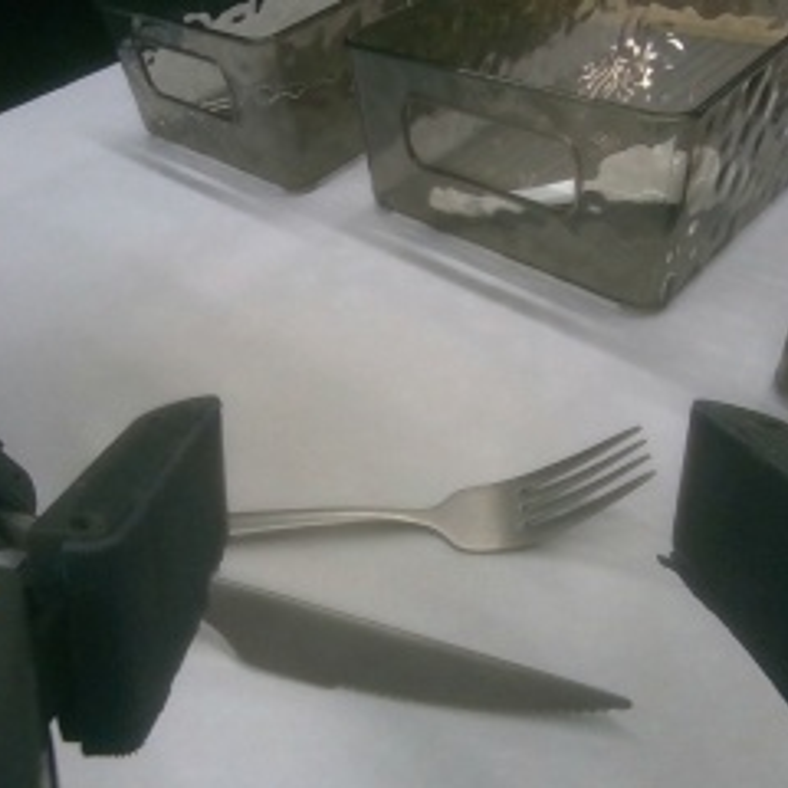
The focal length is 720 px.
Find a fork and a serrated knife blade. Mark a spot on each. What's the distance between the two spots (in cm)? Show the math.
Fork: pixel (464, 510), depth ≈ 21.4 cm
Serrated knife blade: pixel (415, 655), depth ≈ 18.6 cm
Offset across the image ≈ 3.7 cm
Depth offset = 21.4 - 18.6 = 2.8 cm
Distance = sqrt(offset across the image^2 + depth offset^2) = sqrt(3.7^2 + 2.8^2) = 4.6 cm
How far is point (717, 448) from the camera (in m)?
0.09
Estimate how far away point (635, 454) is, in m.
0.22
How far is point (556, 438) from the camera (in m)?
0.23
